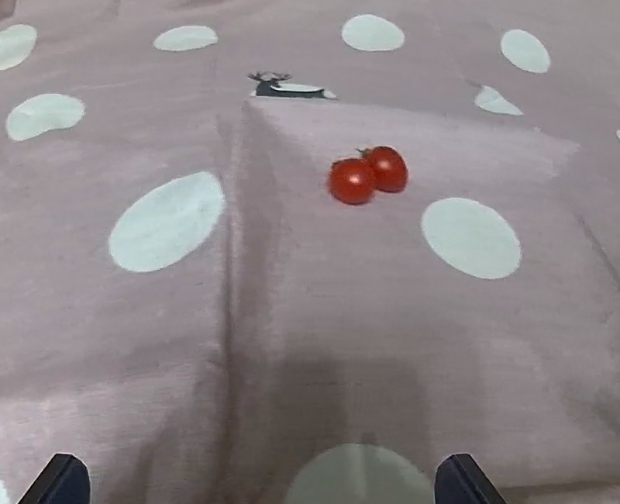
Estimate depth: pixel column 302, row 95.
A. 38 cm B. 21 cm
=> A. 38 cm
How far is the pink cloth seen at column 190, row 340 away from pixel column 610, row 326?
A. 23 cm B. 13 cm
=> A. 23 cm
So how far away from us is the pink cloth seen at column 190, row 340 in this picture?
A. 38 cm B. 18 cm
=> B. 18 cm
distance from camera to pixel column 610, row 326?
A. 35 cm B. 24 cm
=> B. 24 cm
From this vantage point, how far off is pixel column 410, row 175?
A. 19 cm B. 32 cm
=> B. 32 cm
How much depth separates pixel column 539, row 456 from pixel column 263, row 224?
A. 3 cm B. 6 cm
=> B. 6 cm
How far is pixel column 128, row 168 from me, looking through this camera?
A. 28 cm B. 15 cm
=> A. 28 cm
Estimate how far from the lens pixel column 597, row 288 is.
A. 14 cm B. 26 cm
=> B. 26 cm
